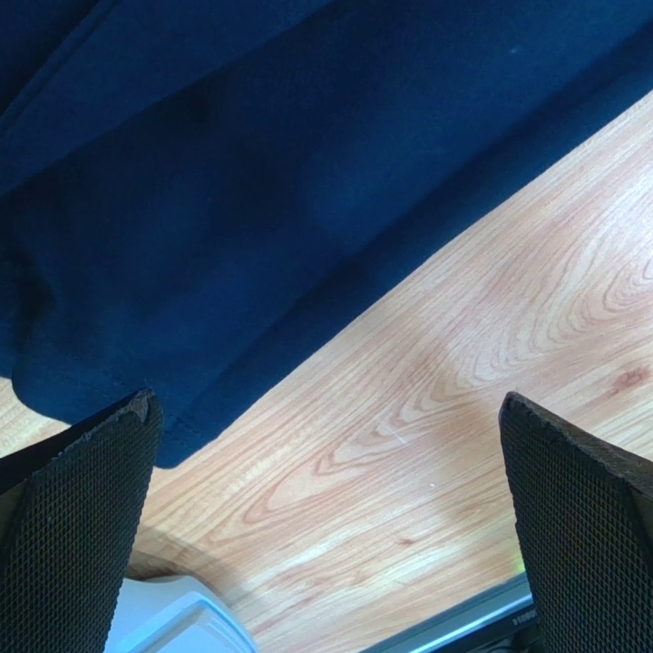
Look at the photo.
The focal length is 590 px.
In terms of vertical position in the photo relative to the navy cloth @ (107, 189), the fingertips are further down.
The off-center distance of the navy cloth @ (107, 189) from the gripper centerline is 0.056 meters left.
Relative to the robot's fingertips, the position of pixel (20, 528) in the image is lower.
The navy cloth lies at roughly 0.148 meters from the camera.
